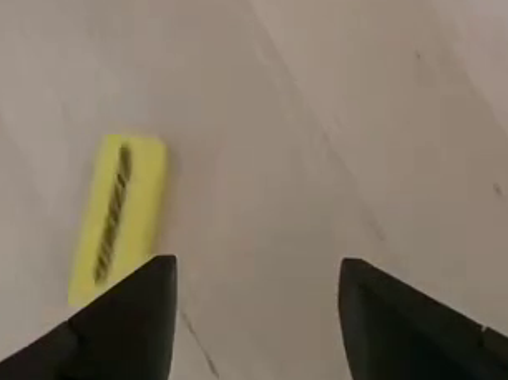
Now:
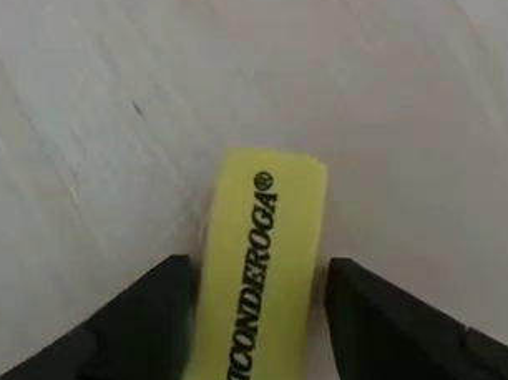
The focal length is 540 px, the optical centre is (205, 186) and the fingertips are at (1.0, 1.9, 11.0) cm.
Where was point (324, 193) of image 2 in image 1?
[165, 162]
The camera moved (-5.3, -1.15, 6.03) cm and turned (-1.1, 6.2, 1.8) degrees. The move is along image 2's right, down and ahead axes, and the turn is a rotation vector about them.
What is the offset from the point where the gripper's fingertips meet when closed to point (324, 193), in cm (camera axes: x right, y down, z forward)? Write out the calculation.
In image 1: (165, 162)
Lens distortion: small
With the camera's turn undone = (165, 162) rotated by (1.1, -6.2, -1.8) degrees = (105, 153)
Parallax in x = 105 − 324 = -219 px
Pixels from centre = 105 − 205 = -100 px
Depth = (focal length × move right − pixels from centre × move ahead) / parallax = (540 × (-5.3) − (-100) × 6.03) / (-219) = (-2862 − (-603)) / (-219) = -2259 / (-219) = 10.3 cm
Right of the camera = (x − centre x) × depth / focal length = (324 − 205) × 10.3 / 540 = 2.3 cm
Down from the camera = (y − centre y) × depth / focal length = (193 − 186) × 10.3 / 540 = 0.1 cm
From the fingertips = (right, down, depth) − fingertips = (2.3, 0.1, 10.3) − (1.0, 1.9, 11.0) = (1.3, -1.8, -0.7) cm
Would the fingertips close on that exact spot? no
